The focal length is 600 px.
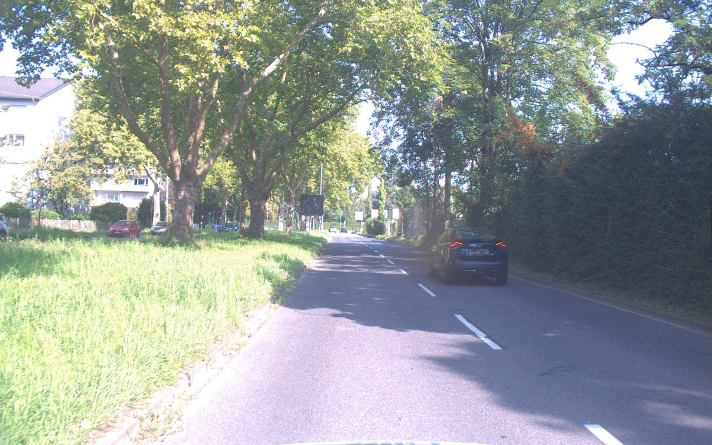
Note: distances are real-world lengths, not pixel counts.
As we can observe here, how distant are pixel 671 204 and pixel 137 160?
5519cm

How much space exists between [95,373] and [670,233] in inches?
412

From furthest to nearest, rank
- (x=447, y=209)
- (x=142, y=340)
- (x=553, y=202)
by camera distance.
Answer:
1. (x=447, y=209)
2. (x=553, y=202)
3. (x=142, y=340)

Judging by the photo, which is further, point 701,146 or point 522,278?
point 522,278

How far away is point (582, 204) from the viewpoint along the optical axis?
14909 millimetres

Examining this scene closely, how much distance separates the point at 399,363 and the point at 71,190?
185 ft

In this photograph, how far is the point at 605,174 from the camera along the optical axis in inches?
528

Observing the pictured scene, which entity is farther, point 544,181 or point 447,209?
point 447,209

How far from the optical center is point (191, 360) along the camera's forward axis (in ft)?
20.4

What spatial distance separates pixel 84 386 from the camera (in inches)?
174

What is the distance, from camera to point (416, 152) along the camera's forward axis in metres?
38.8

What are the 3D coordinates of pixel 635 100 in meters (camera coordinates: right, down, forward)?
(5.89, -2.43, 12.87)

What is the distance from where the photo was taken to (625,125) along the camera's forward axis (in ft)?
42.4

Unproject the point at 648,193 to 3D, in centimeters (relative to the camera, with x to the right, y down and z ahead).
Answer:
(582, -49, 1217)

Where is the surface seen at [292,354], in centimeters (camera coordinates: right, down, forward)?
(-87, 163, 755)

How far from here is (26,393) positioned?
13.0 ft

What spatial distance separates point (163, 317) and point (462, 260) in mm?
9885

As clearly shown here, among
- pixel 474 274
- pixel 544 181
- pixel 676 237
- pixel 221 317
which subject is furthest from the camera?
pixel 544 181

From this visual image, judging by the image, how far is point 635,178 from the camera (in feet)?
41.5

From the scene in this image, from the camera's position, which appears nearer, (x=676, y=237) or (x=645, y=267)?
(x=676, y=237)

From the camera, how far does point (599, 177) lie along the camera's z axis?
45.9 feet

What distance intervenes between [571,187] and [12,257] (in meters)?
13.3

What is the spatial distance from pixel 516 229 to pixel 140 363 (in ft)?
61.6
